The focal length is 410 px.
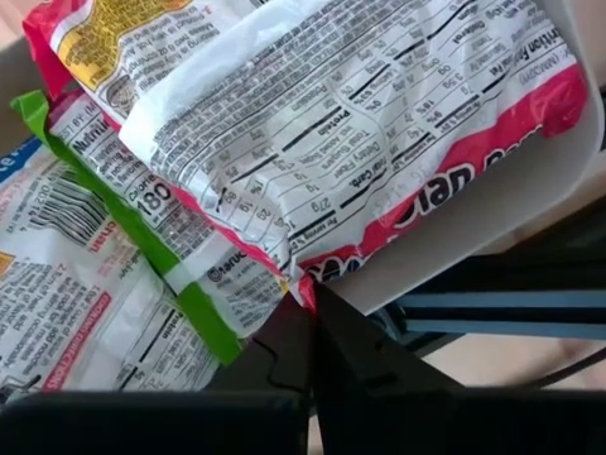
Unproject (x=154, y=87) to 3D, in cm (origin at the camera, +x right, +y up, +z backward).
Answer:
(-3.7, 3.5, -10.0)

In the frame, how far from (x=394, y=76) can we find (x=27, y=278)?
4.50 inches

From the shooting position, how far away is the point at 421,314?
0.508 feet

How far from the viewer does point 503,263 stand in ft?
0.452

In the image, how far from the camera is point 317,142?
10.6 centimetres

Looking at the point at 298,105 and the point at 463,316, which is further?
the point at 463,316

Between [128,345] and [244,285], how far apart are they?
39mm

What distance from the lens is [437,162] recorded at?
0.113 metres

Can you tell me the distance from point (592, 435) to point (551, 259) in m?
0.104

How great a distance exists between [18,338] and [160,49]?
0.276 ft

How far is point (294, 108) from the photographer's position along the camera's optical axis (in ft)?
0.351

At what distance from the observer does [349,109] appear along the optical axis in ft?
0.356

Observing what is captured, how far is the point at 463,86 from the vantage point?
11.4 centimetres

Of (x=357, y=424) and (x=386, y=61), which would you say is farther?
(x=386, y=61)

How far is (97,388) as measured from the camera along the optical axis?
108mm

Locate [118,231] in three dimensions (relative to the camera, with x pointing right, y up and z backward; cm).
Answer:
(-5.7, -0.1, -12.2)

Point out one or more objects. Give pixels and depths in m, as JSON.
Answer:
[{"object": "red-and-white noodle packet", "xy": [366, 114], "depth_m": 0.109}, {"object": "green-edged packet", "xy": [167, 225], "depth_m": 0.120}]
